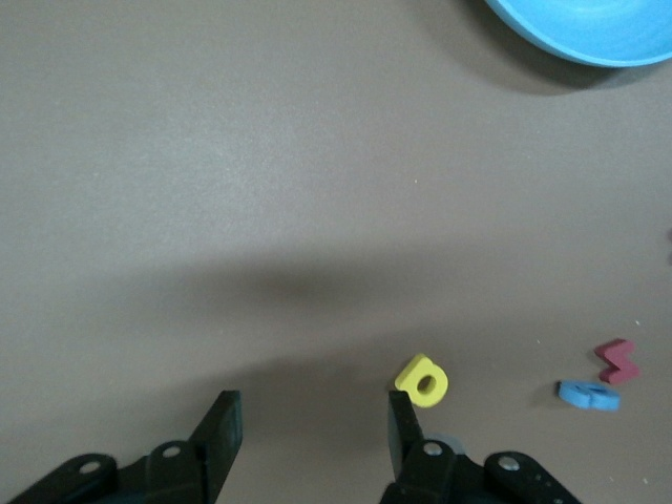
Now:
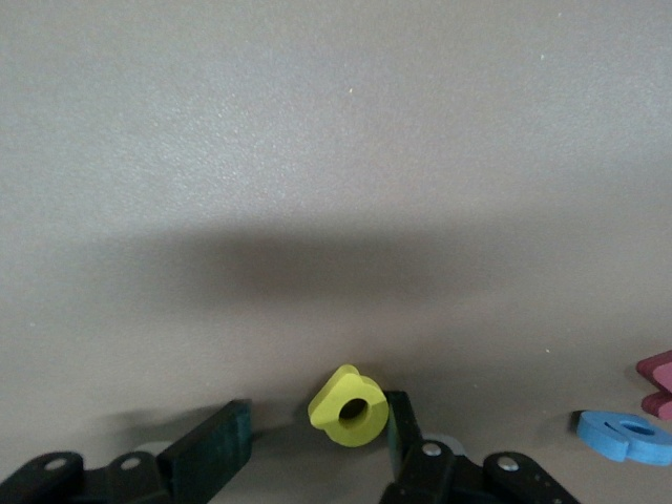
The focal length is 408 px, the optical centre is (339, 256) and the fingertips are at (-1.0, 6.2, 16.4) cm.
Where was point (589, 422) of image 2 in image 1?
[566, 386]
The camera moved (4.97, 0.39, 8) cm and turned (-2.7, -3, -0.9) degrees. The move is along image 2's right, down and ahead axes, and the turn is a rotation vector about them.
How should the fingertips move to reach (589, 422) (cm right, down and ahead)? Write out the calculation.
In image 1: (566, 386)
Lens distortion: small
Corrected for the turn = (566, 386) rotated by (2.7, 3, 0.9) degrees = (589, 373)
Shift in y = 373 - 422 = -49 px
Pixels from centre = 373 - 256 = 117 px
Depth = (focal length × move down - pixels from centre × move ahead) / shift = (408 × 0.39 - 117 × 8) / (-49) = (159.12 - 936) / (-49) = -776.88 / (-49) = 15.9 cm
Right of the camera ≈ 9.9 cm
Down from the camera ≈ 6.5 cm
From the fingertips = (right, down, depth) - fingertips = (9.9, 6.5, 15.9) - (-1.0, 6.2, 16.4) = (10.9, 0.3, -0.5) cm
Between the fingers? no
